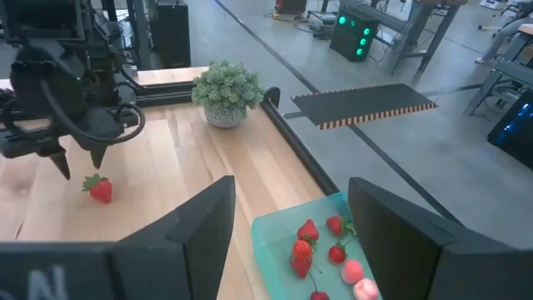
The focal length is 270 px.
If a curtain were drawn across the photo starting from the right edge, would the pink round fruit at <352, 273> be hidden before the centre is?
[A] no [B] yes
Answer:
[B]
Is the gripper's horizontal pixel coordinate smaller or larger than the pink round fruit at <352, 273>'s, when x is measured from the left edge of the camera image?
[A] smaller [B] larger
Answer:
[A]
